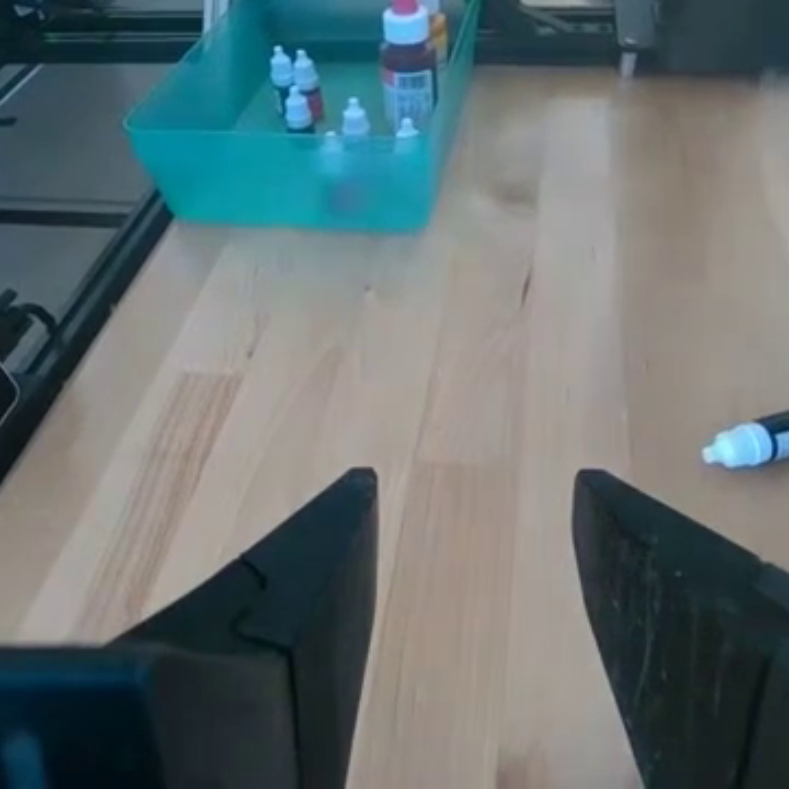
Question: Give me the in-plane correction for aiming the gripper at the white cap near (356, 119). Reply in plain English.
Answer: Adjust 45 millimetres to the left and 58 millimetres up.

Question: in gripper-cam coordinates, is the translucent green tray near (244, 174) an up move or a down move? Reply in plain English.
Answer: Up, in the image.

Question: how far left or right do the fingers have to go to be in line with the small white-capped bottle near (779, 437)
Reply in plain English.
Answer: Just about 143 millimetres to the right.

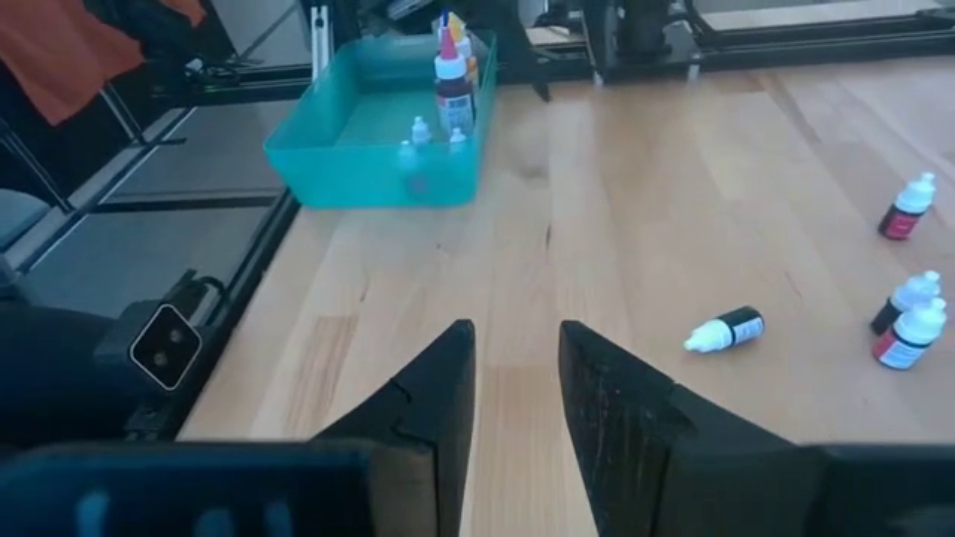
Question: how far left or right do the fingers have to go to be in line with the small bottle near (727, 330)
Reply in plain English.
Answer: Just about 141 millimetres to the right.

